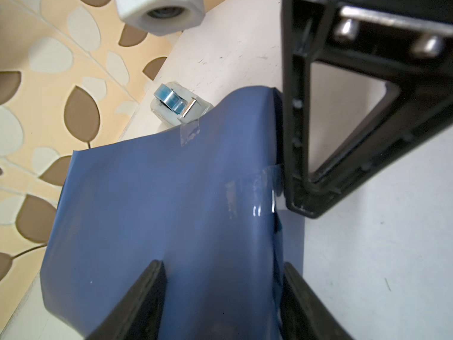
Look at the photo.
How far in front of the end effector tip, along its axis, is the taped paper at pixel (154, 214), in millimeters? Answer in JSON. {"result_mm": 36}
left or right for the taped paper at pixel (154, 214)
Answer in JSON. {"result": "left"}
